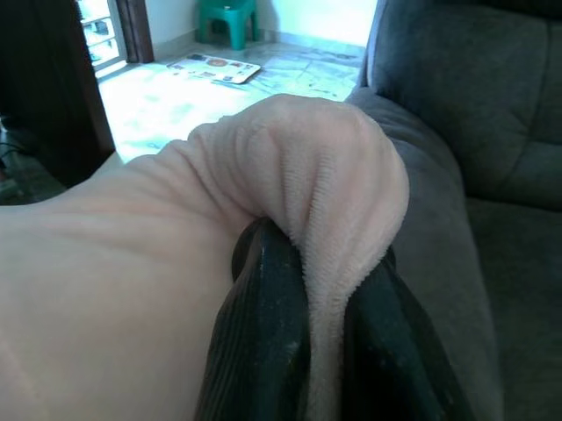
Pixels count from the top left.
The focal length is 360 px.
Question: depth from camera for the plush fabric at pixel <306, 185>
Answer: Its depth is about 71 mm.

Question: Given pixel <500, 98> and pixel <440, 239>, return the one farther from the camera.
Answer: Pixel <500, 98> is deeper.

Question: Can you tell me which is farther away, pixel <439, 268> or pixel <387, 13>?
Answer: Pixel <387, 13>.

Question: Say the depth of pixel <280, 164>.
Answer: Pixel <280, 164> sits about 76 mm away.

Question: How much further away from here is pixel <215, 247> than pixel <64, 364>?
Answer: Just about 29 mm.

